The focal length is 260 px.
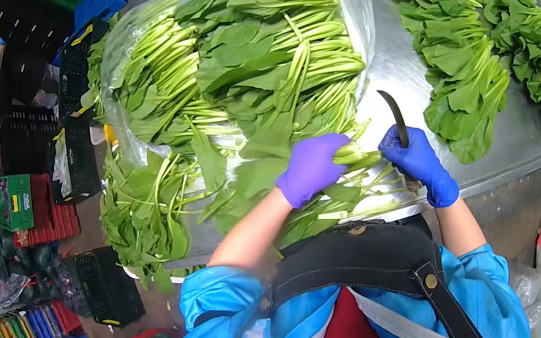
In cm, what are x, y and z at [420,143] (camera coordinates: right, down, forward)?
(22.4, -4.3, 33.5)

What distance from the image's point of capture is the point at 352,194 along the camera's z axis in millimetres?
489

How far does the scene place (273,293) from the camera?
26.1cm

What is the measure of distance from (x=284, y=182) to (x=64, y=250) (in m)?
2.943

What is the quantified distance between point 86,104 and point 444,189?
56.09 inches

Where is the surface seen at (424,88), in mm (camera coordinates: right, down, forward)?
(349, -191, 490)

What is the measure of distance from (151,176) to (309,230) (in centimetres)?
40.2

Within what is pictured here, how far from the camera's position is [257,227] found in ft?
1.172

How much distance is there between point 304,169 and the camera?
36.0 cm

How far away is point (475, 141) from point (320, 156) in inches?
15.26

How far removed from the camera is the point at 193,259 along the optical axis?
60.2 cm

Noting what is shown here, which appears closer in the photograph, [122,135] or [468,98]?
[468,98]

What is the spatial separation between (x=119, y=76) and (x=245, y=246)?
454 mm

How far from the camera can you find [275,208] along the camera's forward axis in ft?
1.168

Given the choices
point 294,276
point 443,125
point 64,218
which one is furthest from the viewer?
point 64,218

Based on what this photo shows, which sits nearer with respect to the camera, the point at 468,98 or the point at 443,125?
the point at 468,98

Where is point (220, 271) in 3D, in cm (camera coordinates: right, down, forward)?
(-6.6, 13.5, 31.8)

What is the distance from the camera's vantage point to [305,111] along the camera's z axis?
1.644ft

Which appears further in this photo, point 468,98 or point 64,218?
point 64,218

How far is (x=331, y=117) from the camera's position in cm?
49.1

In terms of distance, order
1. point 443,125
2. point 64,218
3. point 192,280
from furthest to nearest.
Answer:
point 64,218 > point 443,125 > point 192,280

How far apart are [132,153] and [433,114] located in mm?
760

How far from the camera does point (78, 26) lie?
5.330ft
